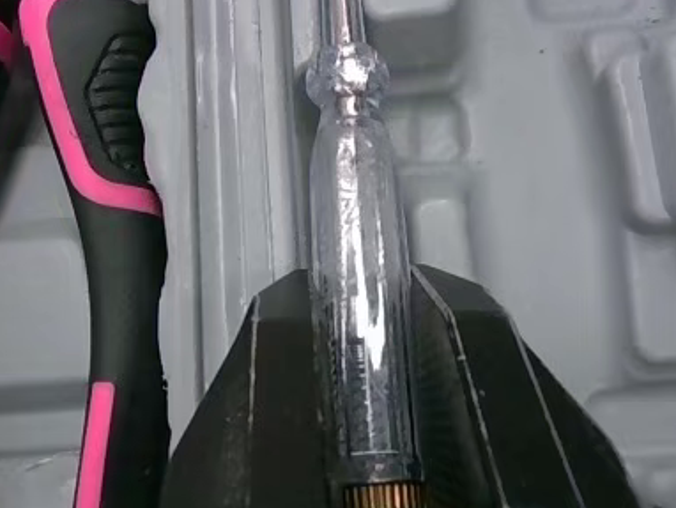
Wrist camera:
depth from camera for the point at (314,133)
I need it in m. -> I'd estimate 0.115 m.
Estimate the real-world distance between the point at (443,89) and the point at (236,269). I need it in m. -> That's roughly 0.047 m.
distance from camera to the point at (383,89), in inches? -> About 4.4 in from the camera.
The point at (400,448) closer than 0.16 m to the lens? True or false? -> true
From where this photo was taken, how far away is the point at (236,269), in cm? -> About 10.8 cm.
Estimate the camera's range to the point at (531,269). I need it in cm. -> About 11.2 cm from the camera.
